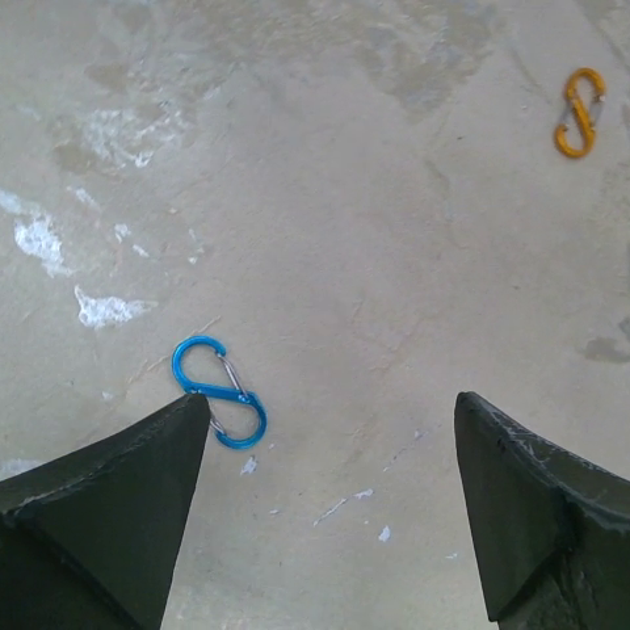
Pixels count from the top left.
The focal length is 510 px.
How far in the gripper's pointing direction does the blue clip lie beyond the fingertips? Report lengths in centimeters. No need to be exact. Answer: 4 cm
What lateral offset do the fingertips have to make up to be aligned with the blue clip? Report lengths in centimeters. No need to be exact. Answer: 4 cm left
